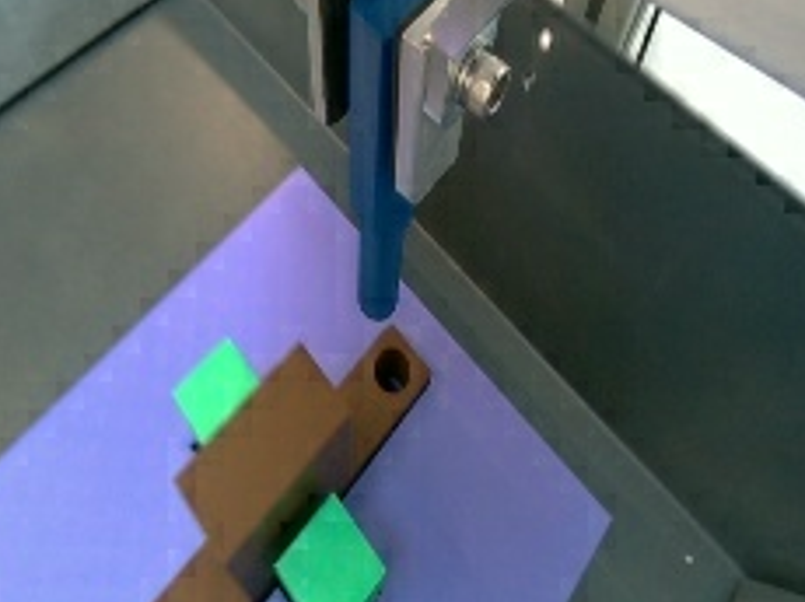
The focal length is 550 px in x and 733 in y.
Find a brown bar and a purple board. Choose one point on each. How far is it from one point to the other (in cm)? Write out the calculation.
Brown bar: pixel (271, 512), depth ≈ 19.2 cm
Purple board: pixel (509, 533), depth ≈ 26.2 cm
Offset across the image ≈ 11.0 cm
Depth offset = 26.2 - 19.2 = 7.0 cm
Total distance = √(offset across the image² + depth offset²) = √(11.0² + 7.0²) = 13.0 cm
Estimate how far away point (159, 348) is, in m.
0.30
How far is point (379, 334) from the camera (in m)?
0.29
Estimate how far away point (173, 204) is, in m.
0.40
